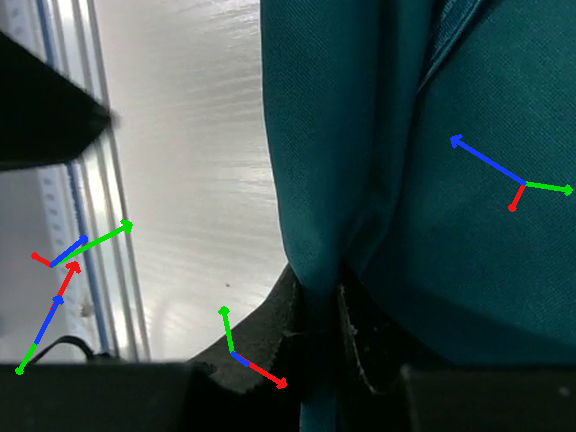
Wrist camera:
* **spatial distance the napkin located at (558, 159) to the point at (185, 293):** 0.183 meters.
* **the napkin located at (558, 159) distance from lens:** 0.100 meters.
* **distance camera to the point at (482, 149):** 0.112 meters.
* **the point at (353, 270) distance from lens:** 0.138 meters.
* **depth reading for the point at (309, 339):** 0.127 meters.
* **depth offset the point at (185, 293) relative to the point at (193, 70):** 0.045 meters.
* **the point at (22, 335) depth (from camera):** 0.532 meters.
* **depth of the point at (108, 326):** 0.328 meters.
